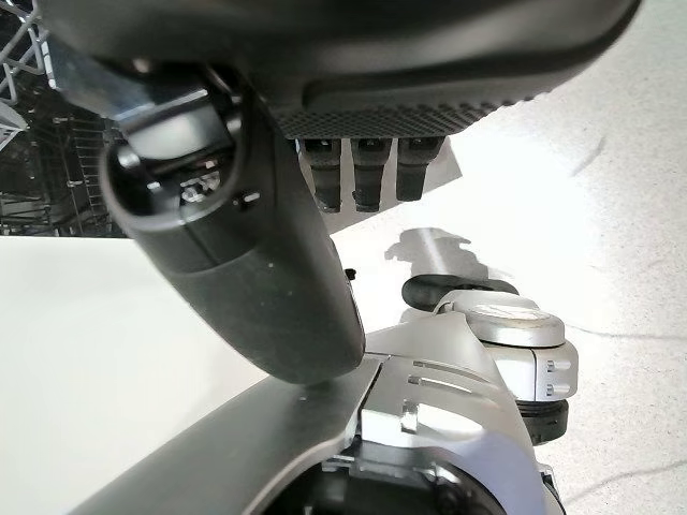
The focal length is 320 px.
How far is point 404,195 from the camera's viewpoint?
0.17 meters

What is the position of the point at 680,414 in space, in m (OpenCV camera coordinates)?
(0.533, 0.229, 0.498)

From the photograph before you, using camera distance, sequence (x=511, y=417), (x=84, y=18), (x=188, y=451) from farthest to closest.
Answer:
(x=511, y=417), (x=188, y=451), (x=84, y=18)

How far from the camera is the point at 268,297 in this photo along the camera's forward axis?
61 mm

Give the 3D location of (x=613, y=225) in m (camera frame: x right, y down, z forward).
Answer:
(0.432, -0.068, 0.513)

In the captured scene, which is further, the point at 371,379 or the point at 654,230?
the point at 654,230

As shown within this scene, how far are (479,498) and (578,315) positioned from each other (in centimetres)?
58.5

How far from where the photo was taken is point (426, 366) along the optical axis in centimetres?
14.0

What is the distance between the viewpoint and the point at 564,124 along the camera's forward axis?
53.0cm

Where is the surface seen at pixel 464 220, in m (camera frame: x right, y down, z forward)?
(0.223, -0.087, 0.587)

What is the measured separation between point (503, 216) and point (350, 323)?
22.24 inches

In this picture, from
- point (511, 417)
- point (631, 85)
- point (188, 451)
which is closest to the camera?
point (188, 451)

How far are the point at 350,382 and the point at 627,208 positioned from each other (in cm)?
61.0

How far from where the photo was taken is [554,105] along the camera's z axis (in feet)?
1.75

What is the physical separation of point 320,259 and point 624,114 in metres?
0.67

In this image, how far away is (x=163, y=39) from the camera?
39 mm

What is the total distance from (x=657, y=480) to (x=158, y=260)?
792 mm

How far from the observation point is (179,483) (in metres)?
0.07

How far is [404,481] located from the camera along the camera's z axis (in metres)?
0.08

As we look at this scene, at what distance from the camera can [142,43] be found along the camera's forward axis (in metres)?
0.04

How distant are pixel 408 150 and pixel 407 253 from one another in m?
0.51

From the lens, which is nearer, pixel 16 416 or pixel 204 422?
pixel 204 422

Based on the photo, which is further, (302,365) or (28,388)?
(28,388)
